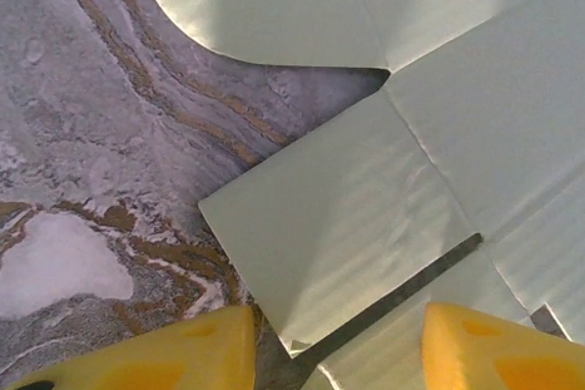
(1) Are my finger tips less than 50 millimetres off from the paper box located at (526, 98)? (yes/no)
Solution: no
